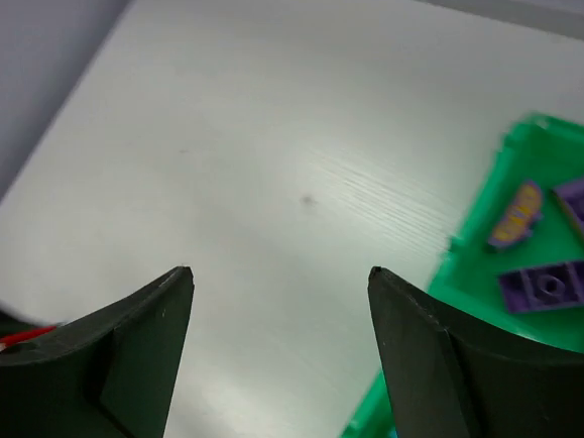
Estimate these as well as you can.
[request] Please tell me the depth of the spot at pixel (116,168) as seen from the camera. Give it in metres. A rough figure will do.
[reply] ~0.55 m.
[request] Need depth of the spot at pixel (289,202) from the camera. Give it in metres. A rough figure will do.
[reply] ~0.43 m.
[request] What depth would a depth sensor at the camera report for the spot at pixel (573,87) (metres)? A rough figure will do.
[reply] ~0.36 m.
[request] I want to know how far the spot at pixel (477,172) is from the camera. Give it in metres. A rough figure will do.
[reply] ~0.37 m.
